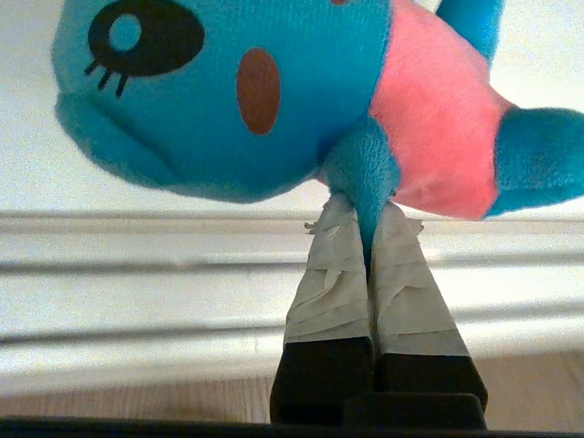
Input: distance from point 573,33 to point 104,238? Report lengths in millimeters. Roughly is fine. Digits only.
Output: 368
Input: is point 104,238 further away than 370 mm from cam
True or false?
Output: False
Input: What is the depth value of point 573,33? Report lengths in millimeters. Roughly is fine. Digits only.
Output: 288
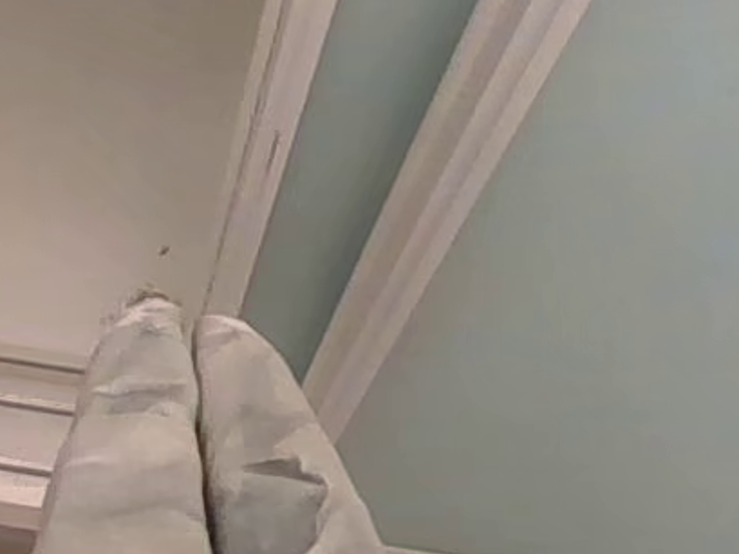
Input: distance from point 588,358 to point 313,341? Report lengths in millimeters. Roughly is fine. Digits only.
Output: 117
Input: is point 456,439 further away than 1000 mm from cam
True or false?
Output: False
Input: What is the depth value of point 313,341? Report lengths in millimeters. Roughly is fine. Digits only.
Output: 533
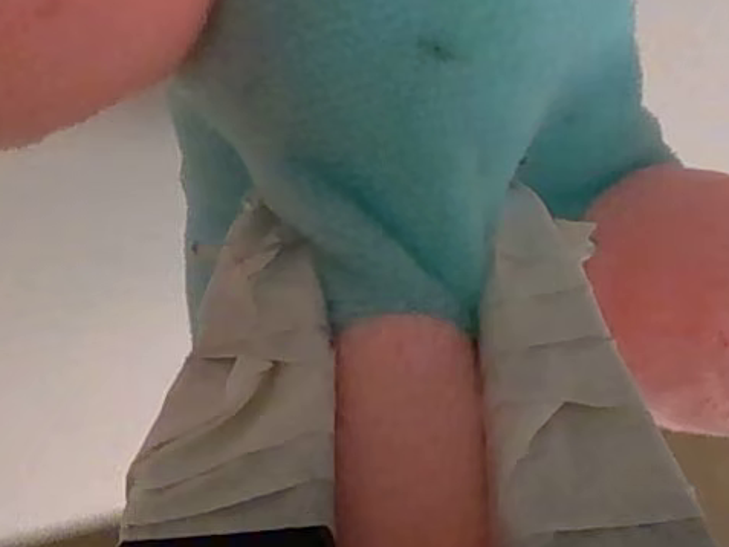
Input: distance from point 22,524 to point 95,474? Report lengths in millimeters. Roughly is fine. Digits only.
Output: 16
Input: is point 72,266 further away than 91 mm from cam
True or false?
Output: True
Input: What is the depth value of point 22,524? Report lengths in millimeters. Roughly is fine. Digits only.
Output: 184
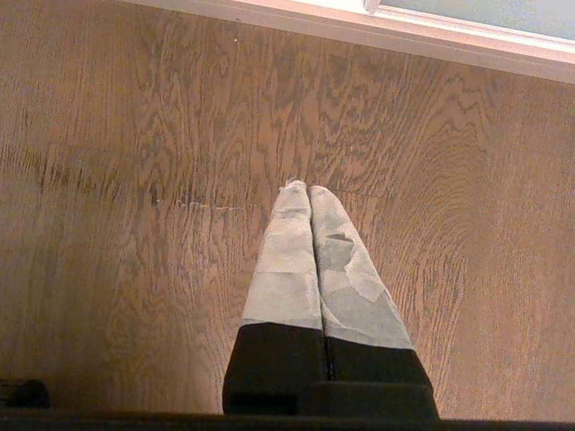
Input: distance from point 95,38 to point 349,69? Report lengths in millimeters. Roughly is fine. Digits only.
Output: 376
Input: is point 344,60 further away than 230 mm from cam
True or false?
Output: True
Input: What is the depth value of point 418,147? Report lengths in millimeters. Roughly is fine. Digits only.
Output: 590
